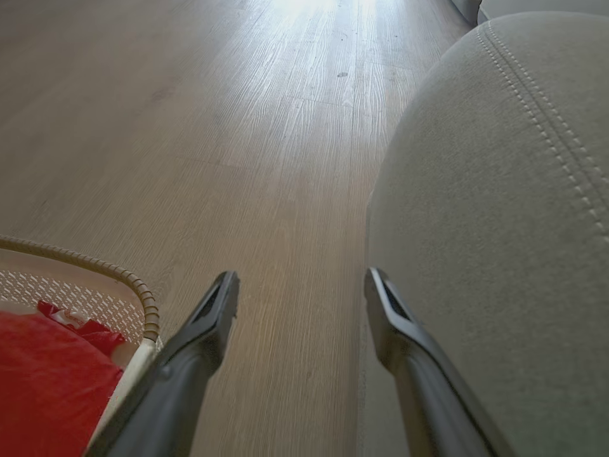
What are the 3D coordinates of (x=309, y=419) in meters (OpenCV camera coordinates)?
(0.006, 0.220, 0.361)

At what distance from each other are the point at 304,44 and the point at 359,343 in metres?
0.917

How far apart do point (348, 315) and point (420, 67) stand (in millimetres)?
847

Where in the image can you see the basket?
(83, 264)

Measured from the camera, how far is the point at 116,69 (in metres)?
0.762

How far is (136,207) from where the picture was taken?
49.7cm

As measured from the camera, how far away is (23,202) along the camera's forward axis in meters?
0.483

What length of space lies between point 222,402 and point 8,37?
45.96 inches

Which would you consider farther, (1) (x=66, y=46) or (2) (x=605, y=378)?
(1) (x=66, y=46)

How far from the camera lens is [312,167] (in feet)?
2.004

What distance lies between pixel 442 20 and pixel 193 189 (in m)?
1.326

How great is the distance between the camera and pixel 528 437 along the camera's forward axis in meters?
0.121

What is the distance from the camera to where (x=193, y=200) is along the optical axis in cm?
52.1

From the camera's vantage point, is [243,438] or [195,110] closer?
[243,438]

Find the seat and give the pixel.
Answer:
[528,191]

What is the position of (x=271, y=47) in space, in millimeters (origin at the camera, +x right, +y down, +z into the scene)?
(-97, -540, 929)

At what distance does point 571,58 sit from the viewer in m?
0.175

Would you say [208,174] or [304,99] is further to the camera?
[304,99]

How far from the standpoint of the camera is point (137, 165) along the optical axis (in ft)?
1.825
